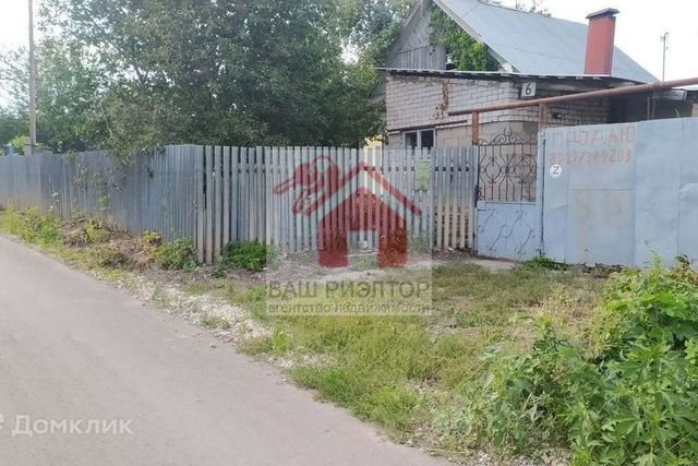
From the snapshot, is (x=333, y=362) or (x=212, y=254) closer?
(x=333, y=362)

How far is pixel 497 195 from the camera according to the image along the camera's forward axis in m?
11.0

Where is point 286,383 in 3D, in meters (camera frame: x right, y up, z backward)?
(-0.49, -1.19, -4.55)

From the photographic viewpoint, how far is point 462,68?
1681cm

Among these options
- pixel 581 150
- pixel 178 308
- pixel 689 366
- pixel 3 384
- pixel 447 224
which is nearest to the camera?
pixel 689 366

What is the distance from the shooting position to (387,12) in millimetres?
22641

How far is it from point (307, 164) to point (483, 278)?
11.4 ft

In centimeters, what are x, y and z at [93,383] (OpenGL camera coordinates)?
(-198, -117, -447)

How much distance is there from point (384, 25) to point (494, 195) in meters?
13.8

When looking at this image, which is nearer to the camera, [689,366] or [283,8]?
[689,366]

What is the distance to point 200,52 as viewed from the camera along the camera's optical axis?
11.4 metres

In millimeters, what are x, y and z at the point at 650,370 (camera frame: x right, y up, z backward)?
(1714, -781, -3281)

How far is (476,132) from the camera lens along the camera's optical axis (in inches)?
401

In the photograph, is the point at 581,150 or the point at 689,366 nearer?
the point at 689,366

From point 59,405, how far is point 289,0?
33.4 feet

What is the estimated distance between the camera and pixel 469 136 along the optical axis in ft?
44.4

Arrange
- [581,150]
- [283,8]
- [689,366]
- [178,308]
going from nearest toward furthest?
[689,366], [178,308], [581,150], [283,8]

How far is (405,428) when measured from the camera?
3695mm

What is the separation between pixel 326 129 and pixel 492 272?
8483 millimetres

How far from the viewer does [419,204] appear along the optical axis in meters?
10.3

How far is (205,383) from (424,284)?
378 cm

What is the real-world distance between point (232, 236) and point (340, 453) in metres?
5.93

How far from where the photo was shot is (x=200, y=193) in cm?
864
